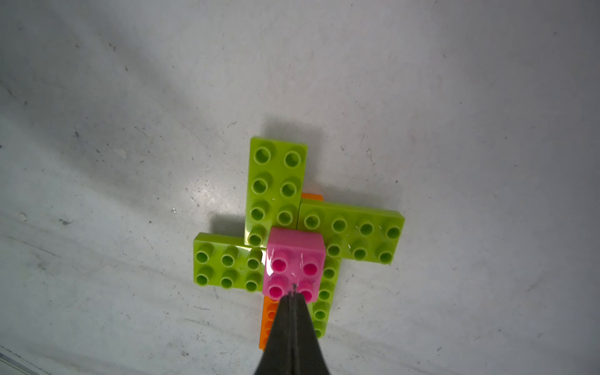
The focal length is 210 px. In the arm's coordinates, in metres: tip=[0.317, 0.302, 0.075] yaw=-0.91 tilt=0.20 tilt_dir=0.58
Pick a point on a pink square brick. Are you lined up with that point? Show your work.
Pink square brick: at (294, 262)
Going straight down, the gripper lands at: (295, 277)
Gap right in the picture: about 0.000 m
Gap up in the picture: about 0.009 m
Picture right, in the arm's axes = (cos(yaw), sin(yaw)) = (cos(-0.91), sin(-0.91)) = (0.614, -0.790)
Picture up, in the arm's axes = (-sin(yaw), cos(yaw)) = (0.790, 0.614)
Move = gap right * picture right + gap up * picture up = 0.000 * (0.614, -0.790) + 0.009 * (0.790, 0.614) = (0.007, 0.006) m
New position = tip + move = (0.317, 0.302) + (0.007, 0.006) = (0.324, 0.308) m
Distance to move = sqrt(0.007^2 + 0.006^2) = 0.009 m
Lined up (within 0.02 m)? 0.009 < 0.02, so yes
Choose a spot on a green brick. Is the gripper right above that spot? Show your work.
Green brick: at (228, 266)
Going straight down, the gripper lands at: (295, 277)
Gap right in the picture: about -0.041 m
Gap up in the picture: about -0.004 m
Picture right, in the arm's axes = (cos(yaw), sin(yaw)) = (cos(-0.91), sin(-0.91)) = (0.614, -0.790)
Picture up, in the arm's axes = (-sin(yaw), cos(yaw)) = (0.790, 0.614)
Move = gap right * picture right + gap up * picture up = -0.041 * (0.614, -0.790) + (-0.004) * (0.790, 0.614) = (-0.028, 0.030) m
New position = tip + move = (0.317, 0.302) + (-0.028, 0.030) = (0.289, 0.332) m
Distance to move = sqrt((-0.028)^2 + 0.030^2) = 0.041 m
Lined up (within 0.02 m)? 0.041 >= 0.02, so no
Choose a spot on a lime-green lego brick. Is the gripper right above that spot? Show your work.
Lime-green lego brick: at (278, 159)
Going straight down, the gripper lands at: (295, 277)
Gap right in the picture: about -0.009 m
Gap up in the picture: about 0.058 m
Picture right, in the arm's axes = (cos(yaw), sin(yaw)) = (cos(-0.91), sin(-0.91)) = (0.614, -0.790)
Picture up, in the arm's axes = (-sin(yaw), cos(yaw)) = (0.790, 0.614)
Move = gap right * picture right + gap up * picture up = -0.009 * (0.614, -0.790) + 0.058 * (0.790, 0.614) = (0.040, 0.043) m
New position = tip + move = (0.317, 0.302) + (0.040, 0.043) = (0.357, 0.345) m
Distance to move = sqrt(0.040^2 + 0.043^2) = 0.059 m
Lined up (within 0.02 m)? 0.059 >= 0.02, so no
